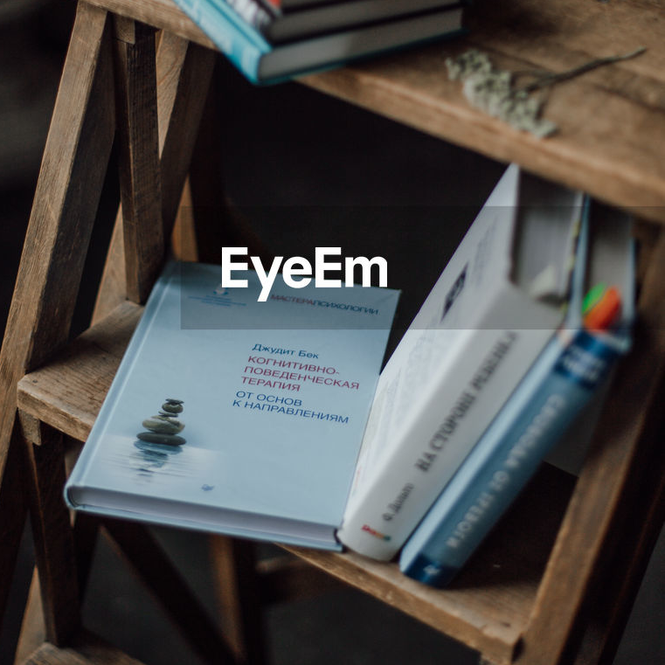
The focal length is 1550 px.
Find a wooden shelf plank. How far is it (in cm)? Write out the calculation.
Location: (448, 611)
Edge pixels: (36, 370), (529, 602)
Apparent span = √((529 - 36)² + (602 - 370)²) = 545 px
True span ≈ 36.8 cm
Distance from the camera = focal length × true span / apparent span = 1550 × 36.8 / 545 = 104.7 cm
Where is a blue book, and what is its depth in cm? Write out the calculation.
Location: (529, 412)
Edge pixels: (429, 583), (627, 220)
Apparent span = √((627 - 429)² + (583 - 220)²) = 413 px
True span ≈ 24.4 cm
Distance from the camera = focal length × true span / apparent span = 1550 × 24.4 / 413 = 91.6 cm
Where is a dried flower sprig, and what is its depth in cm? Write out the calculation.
Location: (510, 93)
Edge pixels: (453, 79), (643, 52)
Apparent span = √((643 - 453)² + (79 - 52)²) = 192 px
True span ≈ 11.1 cm
Distance from the camera = focal length × true span / apparent span = 1550 × 11.1 / 192 = 89.6 cm
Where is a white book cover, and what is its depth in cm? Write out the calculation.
Location: (464, 357)
Edge pixels: (359, 551), (554, 186)
Apparent span = √((554 - 359)² + (551 - 186)²) = 414 px
True span ≈ 25.1 cm
Distance from the camera = focal length × true span / apparent span = 1550 × 25.1 / 414 = 94.0 cm
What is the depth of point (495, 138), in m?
0.88
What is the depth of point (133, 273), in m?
1.28
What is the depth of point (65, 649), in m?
1.38
